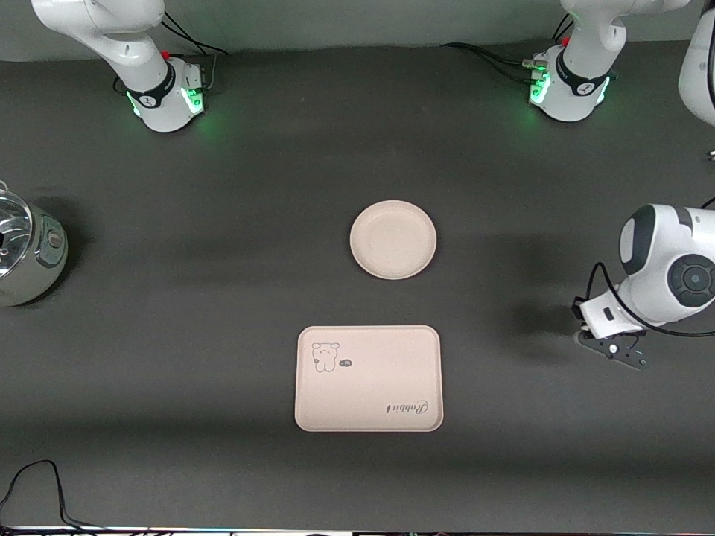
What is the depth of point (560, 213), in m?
1.137
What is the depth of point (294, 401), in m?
1.010
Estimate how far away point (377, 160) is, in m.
1.204
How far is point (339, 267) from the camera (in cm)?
111.7
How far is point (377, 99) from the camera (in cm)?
126.6
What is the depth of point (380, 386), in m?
1.018
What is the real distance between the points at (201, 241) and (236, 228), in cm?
8.7
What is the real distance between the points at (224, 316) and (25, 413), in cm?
45.9
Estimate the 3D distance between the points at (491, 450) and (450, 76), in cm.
92.8
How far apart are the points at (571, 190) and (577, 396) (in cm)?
47.9
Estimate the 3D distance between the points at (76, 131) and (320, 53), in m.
0.684
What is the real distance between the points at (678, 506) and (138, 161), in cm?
140.5
